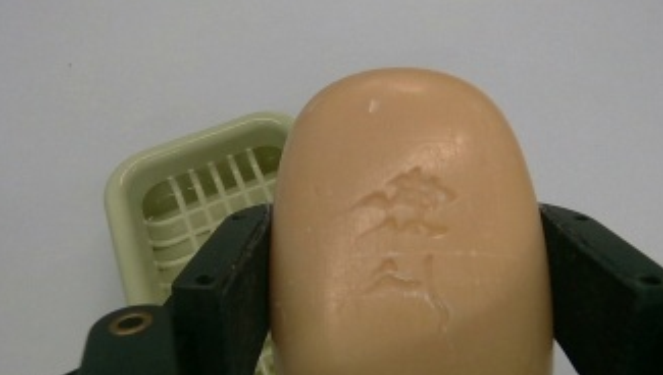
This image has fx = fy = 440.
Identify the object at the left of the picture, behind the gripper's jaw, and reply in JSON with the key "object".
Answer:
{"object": "pale green soap dish with a slatted grid"}
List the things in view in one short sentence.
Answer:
In view are a tan bar of soap, a pale green slatted dish, dark gripper jaws and a plain pale grey surface.
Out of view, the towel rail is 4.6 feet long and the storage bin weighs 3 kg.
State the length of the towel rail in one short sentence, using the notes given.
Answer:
The towel rail is 4.6 feet long.
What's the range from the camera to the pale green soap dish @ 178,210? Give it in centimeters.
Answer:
19.1
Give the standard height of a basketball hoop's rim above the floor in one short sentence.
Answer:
A standard basketball rim is 10 feet, or about 3.05 metres, above the floor.
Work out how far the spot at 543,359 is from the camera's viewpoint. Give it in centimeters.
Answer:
7.6
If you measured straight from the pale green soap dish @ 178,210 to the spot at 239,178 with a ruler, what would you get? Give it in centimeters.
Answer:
2.9
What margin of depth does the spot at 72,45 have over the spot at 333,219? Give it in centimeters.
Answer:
18.7
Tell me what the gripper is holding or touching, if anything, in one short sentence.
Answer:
The gripper is holding a tan bar of soap with marks pressed into it.
